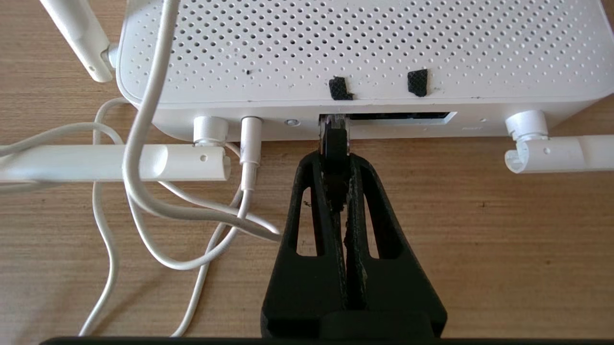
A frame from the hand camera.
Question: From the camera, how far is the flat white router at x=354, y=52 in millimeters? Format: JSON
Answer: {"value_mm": 119}

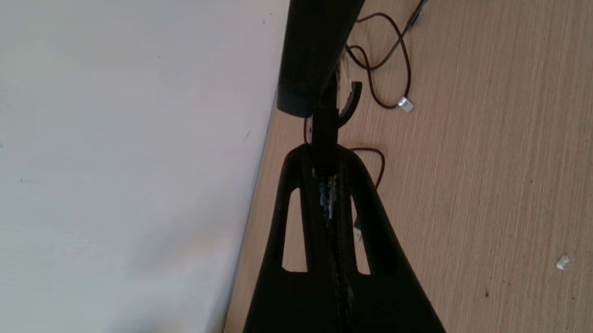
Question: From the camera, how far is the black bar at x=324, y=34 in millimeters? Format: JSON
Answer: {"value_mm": 105}

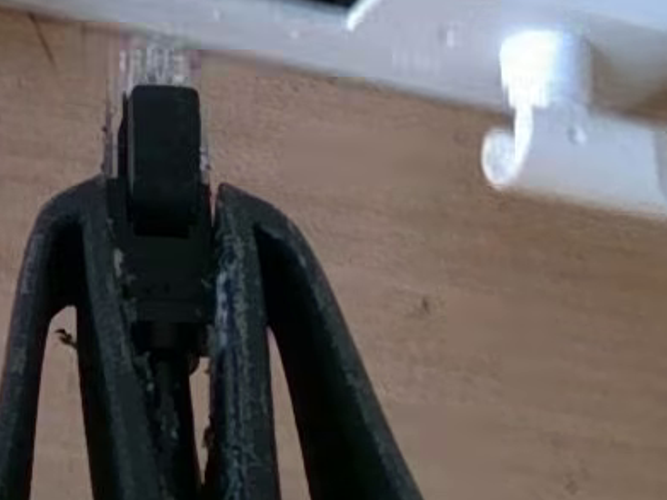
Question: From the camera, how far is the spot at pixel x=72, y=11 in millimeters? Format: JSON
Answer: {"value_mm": 190}

